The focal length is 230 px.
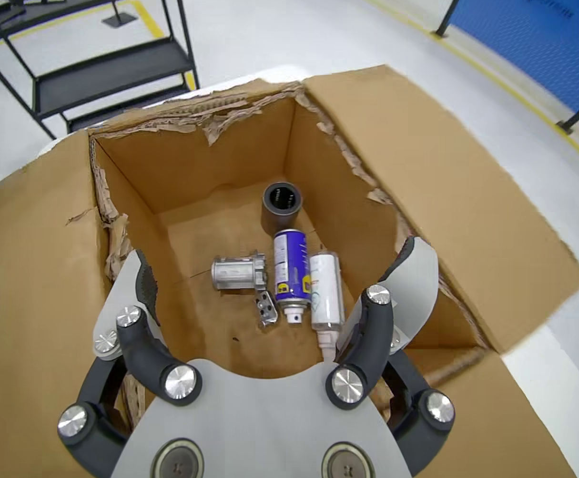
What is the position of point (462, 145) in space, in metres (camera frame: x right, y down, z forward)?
(0.172, -0.092, 0.228)

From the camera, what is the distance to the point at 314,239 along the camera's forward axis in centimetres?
34.7

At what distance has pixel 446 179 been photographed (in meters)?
0.208

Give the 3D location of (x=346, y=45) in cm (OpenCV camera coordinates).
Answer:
(48.8, -166.8, 189.1)

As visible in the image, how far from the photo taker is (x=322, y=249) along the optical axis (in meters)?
0.341

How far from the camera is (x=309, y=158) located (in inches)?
11.25

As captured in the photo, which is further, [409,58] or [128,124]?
[409,58]

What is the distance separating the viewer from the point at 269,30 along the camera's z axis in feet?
6.210

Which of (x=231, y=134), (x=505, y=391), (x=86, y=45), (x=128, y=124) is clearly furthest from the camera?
(x=86, y=45)

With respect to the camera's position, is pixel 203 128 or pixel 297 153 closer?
pixel 203 128

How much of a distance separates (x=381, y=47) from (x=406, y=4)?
99.6cm

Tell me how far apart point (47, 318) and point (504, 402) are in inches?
11.99

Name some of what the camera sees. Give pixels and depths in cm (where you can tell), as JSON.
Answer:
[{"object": "dark cylinder", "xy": [281, 206]}, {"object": "black shelf cart", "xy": [109, 74], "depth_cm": 97.7}, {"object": "blue spray can", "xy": [292, 269], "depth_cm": 28.0}, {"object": "white spray bottle", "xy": [327, 288], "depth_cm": 27.9}]

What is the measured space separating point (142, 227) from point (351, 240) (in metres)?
0.240

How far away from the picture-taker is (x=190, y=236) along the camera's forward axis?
32.6 cm

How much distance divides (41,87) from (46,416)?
1.546 meters

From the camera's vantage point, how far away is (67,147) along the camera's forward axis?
0.196m

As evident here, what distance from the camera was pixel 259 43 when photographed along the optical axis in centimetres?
178.9
